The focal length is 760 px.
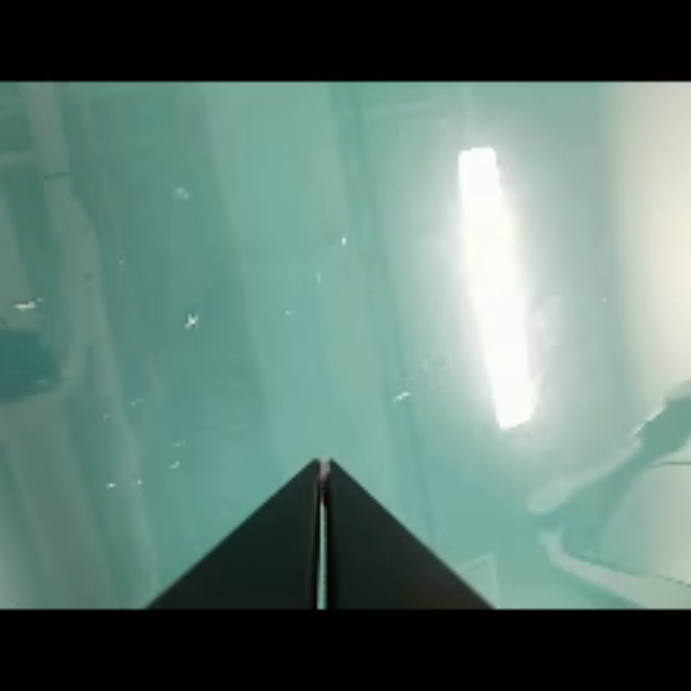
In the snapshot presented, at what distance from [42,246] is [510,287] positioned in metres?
0.267

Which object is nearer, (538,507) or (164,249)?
(164,249)

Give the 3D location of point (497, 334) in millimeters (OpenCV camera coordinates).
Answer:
(92, -7, 460)

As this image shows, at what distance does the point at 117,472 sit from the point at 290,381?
99 mm

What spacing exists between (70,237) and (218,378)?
98 millimetres

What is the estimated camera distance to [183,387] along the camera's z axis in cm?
36.9

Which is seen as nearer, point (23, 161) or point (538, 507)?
point (23, 161)

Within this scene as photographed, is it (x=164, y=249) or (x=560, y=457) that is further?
(x=560, y=457)

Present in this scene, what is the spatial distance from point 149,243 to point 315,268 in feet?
0.290

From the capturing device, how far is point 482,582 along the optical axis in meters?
0.480

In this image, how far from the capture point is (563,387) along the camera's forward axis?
1.610ft

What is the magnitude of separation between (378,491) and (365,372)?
0.071m

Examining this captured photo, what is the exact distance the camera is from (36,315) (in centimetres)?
33.2

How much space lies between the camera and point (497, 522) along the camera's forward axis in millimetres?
480

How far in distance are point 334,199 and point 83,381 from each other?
0.526ft

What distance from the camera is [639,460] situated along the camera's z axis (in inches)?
21.07

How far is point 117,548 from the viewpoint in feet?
1.211

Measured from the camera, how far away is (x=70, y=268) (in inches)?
13.31

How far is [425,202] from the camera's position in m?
0.431

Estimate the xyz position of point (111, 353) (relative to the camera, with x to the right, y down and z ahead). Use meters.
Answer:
(-0.109, 0.004, 0.350)

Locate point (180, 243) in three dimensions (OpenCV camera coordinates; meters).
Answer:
(-0.080, -0.050, 0.365)
